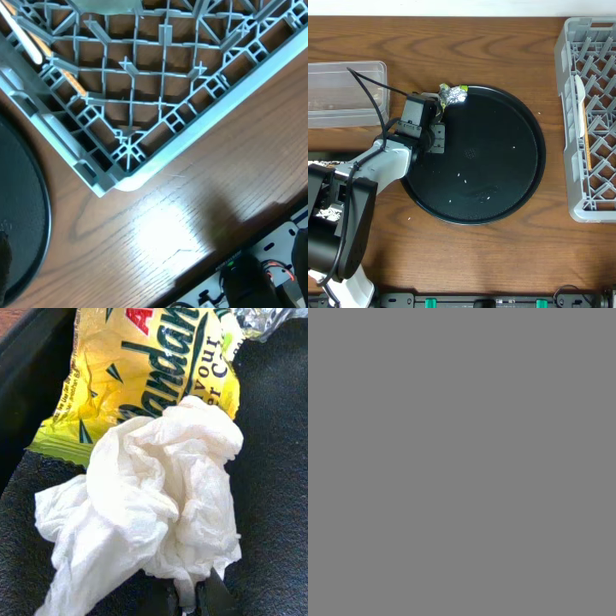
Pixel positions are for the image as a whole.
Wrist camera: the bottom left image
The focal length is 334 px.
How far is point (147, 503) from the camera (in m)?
0.08
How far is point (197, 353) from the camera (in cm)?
8.8
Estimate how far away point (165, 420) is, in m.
0.08
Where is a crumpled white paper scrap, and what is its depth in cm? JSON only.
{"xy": [139, 520], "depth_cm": 7.7}
